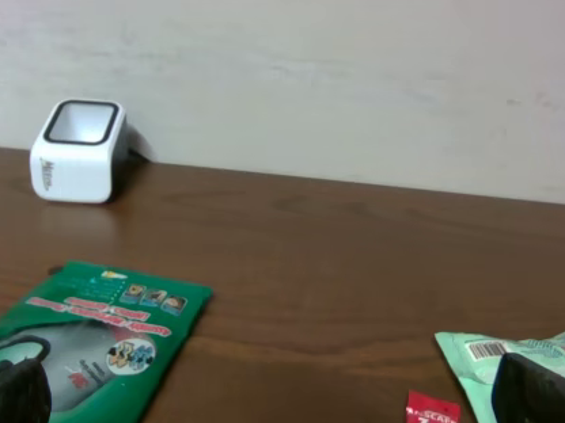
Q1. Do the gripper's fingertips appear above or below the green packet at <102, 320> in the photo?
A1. Below

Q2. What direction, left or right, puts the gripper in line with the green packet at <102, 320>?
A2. Left

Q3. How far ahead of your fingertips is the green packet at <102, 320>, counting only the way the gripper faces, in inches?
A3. 7.7in

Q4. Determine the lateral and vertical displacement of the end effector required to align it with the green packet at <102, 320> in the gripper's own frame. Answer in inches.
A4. Left 4.7in and down 4.7in

